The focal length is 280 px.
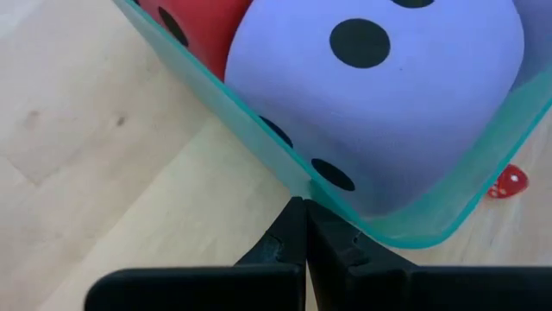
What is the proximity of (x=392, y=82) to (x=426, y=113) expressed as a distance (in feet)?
0.046

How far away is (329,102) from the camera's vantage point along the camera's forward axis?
0.294 feet

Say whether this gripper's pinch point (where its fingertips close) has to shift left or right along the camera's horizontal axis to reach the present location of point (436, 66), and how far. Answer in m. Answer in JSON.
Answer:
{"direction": "right", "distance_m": 0.039}

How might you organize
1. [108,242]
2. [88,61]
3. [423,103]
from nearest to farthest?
[423,103], [108,242], [88,61]

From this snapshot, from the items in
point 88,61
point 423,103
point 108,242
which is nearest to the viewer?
point 423,103

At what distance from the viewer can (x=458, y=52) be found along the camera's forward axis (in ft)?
0.280

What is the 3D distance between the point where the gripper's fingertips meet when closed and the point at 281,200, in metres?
0.042

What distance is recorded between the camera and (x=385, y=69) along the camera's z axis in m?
0.087

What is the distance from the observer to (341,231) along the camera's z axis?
0.251 ft

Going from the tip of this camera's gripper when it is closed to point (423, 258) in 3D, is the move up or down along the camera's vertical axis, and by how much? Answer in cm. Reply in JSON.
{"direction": "down", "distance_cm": 3.2}

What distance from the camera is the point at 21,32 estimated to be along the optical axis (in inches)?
7.06

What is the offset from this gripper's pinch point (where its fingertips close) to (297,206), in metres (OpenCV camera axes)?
(-0.004, -0.003, -0.012)

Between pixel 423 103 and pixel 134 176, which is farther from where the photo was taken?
pixel 134 176

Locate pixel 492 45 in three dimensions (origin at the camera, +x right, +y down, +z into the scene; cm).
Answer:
(6.7, -3.5, 8.6)

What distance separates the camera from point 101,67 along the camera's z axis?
0.173 m

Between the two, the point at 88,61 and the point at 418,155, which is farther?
the point at 88,61

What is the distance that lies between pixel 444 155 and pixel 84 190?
169 millimetres

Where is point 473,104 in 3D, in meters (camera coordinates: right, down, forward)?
(0.060, -0.017, 0.084)

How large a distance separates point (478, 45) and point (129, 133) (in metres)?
0.166

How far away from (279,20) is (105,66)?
135 mm

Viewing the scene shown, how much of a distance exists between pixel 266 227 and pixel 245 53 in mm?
87

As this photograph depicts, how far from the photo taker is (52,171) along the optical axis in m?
0.151

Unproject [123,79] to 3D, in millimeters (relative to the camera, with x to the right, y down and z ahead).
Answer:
(-95, -48, 171)

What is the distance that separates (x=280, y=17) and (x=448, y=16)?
0.054 m

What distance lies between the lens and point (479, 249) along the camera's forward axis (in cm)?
14.5

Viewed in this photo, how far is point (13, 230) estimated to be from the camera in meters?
0.141

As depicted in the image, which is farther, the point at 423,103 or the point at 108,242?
the point at 108,242
